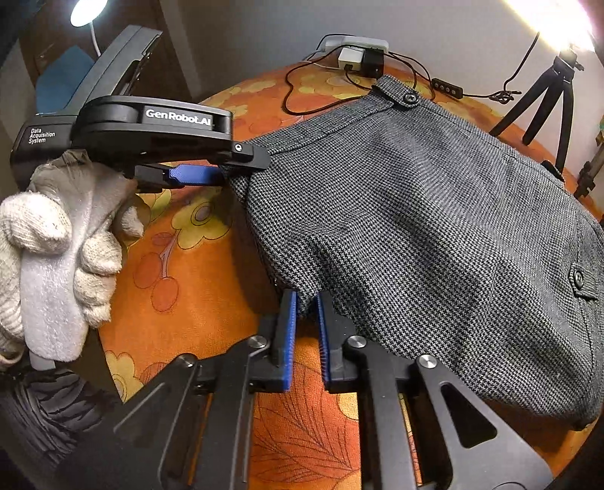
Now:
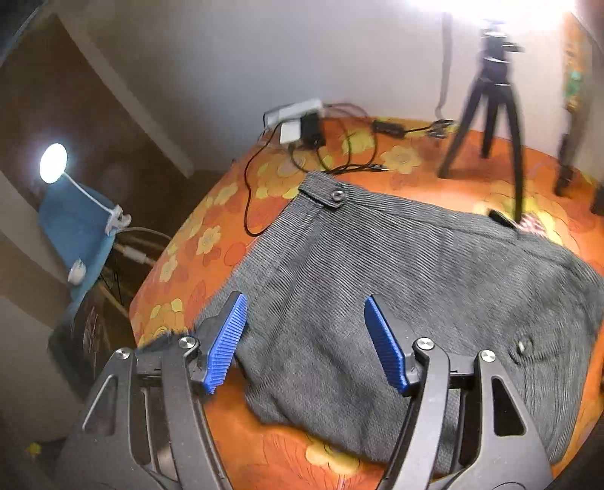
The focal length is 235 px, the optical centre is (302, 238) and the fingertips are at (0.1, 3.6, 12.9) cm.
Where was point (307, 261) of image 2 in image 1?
[373, 139]
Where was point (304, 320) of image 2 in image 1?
[371, 187]
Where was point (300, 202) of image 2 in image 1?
[368, 96]
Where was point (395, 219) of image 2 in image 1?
[467, 133]
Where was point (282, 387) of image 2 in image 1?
[343, 254]
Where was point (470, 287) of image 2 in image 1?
[534, 210]
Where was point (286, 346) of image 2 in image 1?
[345, 210]
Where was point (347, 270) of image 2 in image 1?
[420, 157]
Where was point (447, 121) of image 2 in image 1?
[513, 92]
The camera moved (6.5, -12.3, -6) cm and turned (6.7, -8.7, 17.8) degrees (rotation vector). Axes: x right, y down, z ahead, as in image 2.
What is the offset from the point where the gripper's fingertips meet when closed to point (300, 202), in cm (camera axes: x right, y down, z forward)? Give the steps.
Match in image 1: (368, 96)
Lens distortion: too large to triangulate
Depth by eye ≈ 29.7 cm
Right of the camera = (x - centre x) · depth / focal length = (300 - 302) · 29.7 / 235 = -0.3 cm
Down from the camera = (y - centre y) · depth / focal length = (202 - 238) · 29.7 / 235 = -4.5 cm
Offset = (right, down, depth) - fingertips = (-0.3, -4.5, 29.7) - (0.1, 3.6, 12.9) = (-0.4, -8.1, 16.8) cm
Between the fingers? no
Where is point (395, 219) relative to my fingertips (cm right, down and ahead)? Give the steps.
Match in image 1: (467, 133)
Lens distortion: too large to triangulate
Depth by eye ≈ 24.0 cm
Right of the camera ≈ 10.1 cm
Down from the camera ≈ -2.1 cm
Offset = (right, down, depth) - fingertips = (10.1, -2.1, 24.0) - (0.1, 3.6, 12.9) = (10.0, -5.7, 11.1) cm
Between the fingers? no
